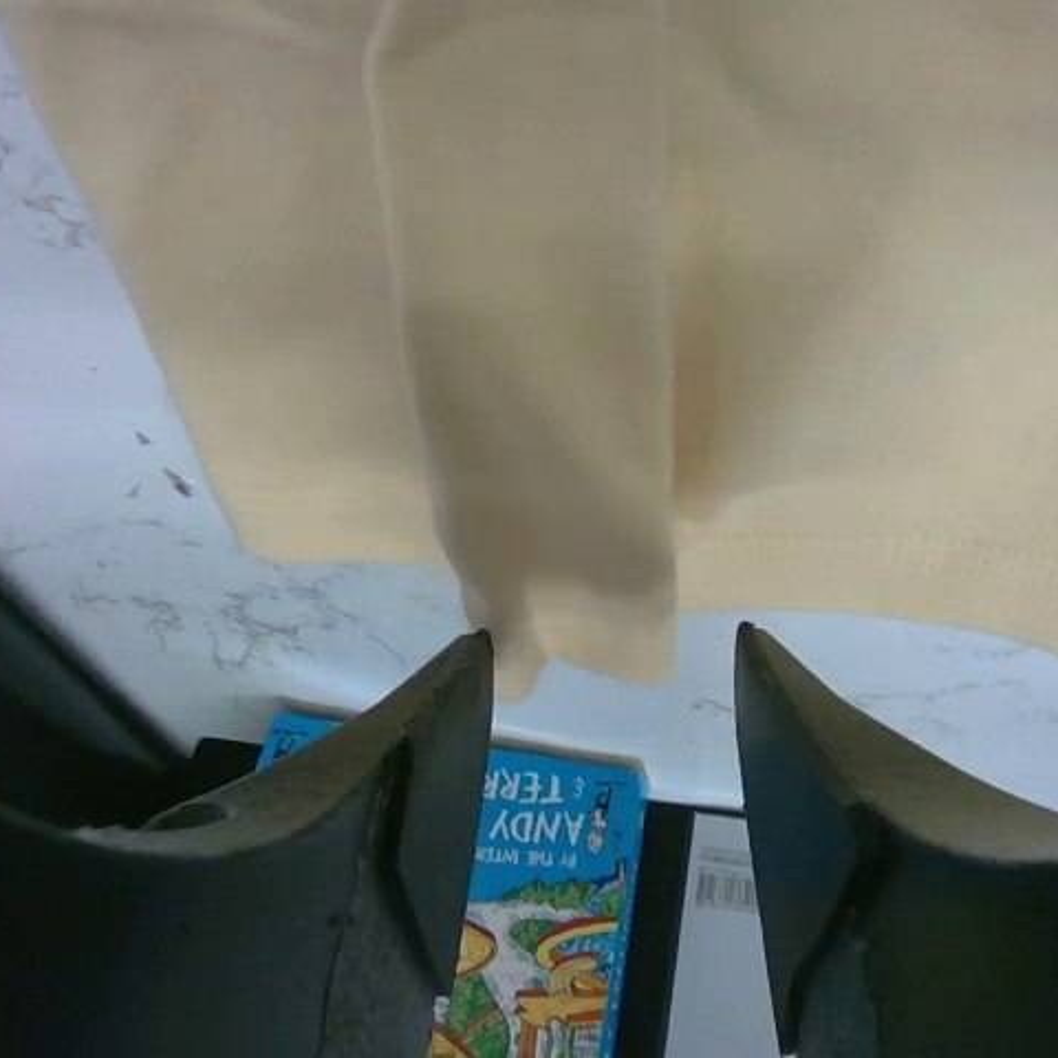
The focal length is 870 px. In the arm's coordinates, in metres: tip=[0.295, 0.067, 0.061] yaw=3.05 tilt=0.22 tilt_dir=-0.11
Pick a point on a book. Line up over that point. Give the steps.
Book: at (536, 992)
Where the gripper would land: (647, 506)
Offset right in the picture ≈ -0.018 m
Offset up in the picture ≈ -0.162 m
Picture right, in the arm's axes = (cos(yaw), sin(yaw)) = (cos(3.05), sin(3.05)) = (-0.996, 0.091)
Picture up, in the arm's axes = (-sin(yaw), cos(yaw)) = (-0.091, -0.996)
Move = offset right · picture right + offset up · picture up = -0.018 · (-0.996, 0.091) + (-0.162) · (-0.091, -0.996) = (0.033, 0.160) m
Goal = tip + move = (0.295, 0.067) + (0.033, 0.160) = (0.328, 0.227) m
Length of the move = √(0.033² + 0.160²) = 0.163 m
Lined up already (within 0.02 m)? 0.163 ≥ 0.02, so no
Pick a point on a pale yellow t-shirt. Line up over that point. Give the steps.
Pale yellow t-shirt: at (644, 309)
Where the gripper would land: (647, 506)
Offset right in the picture ≈ -0.003 m
Offset up in the picture ≈ 0.040 m
Picture right, in the arm's axes = (cos(yaw), sin(yaw)) = (cos(3.05), sin(3.05)) = (-0.996, 0.091)
Picture up, in the arm's axes = (-sin(yaw), cos(yaw)) = (-0.091, -0.996)
Move = offset right · picture right + offset up · picture up = -0.003 · (-0.996, 0.091) + 0.040 · (-0.091, -0.996) = (-0.001, -0.040) m
Goal = tip + move = (0.295, 0.067) + (-0.001, -0.040) = (0.294, 0.027) m
Length of the move = √((-0.001)² + (-0.040)²) = 0.040 m
Lined up already (within 0.02 m)? 0.040 ≥ 0.02, so no
